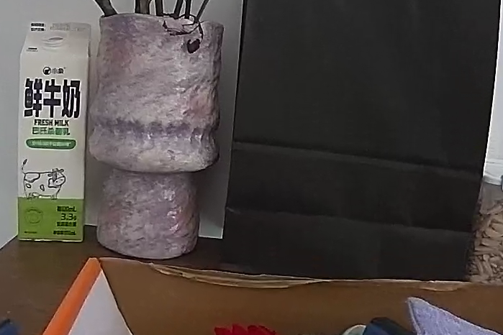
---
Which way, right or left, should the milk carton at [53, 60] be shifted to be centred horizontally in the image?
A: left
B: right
B
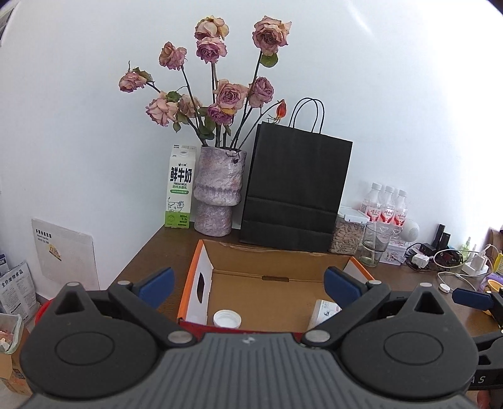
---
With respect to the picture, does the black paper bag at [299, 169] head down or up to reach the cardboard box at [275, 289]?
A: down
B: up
A
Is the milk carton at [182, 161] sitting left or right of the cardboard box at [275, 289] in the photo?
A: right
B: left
B
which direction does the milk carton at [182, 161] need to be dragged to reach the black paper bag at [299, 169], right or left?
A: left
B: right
B
